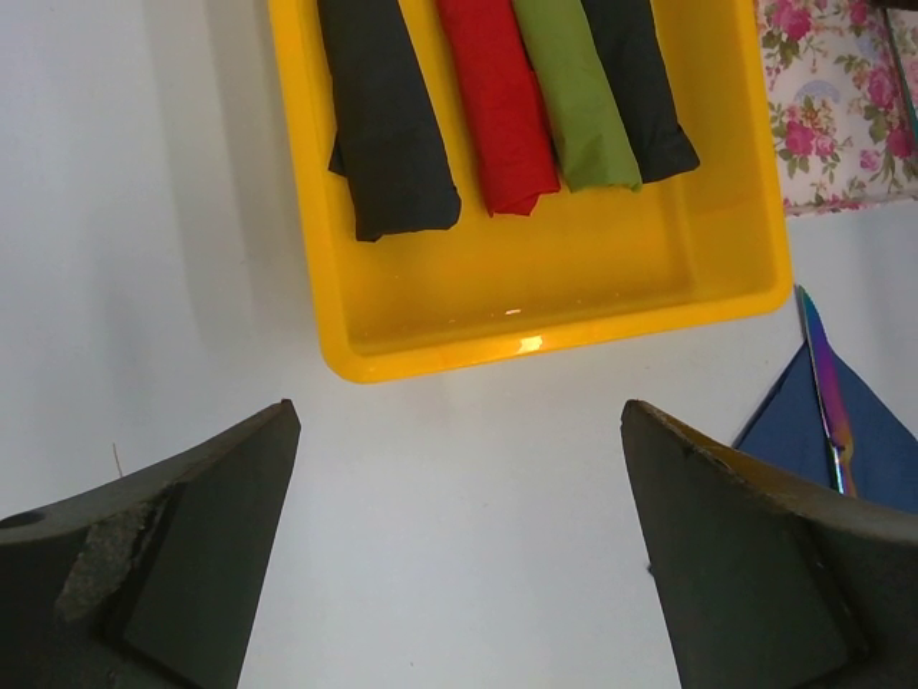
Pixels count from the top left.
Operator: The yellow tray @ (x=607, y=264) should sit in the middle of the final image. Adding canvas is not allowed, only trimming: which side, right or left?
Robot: left
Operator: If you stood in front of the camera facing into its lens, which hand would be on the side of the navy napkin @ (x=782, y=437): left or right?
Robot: left
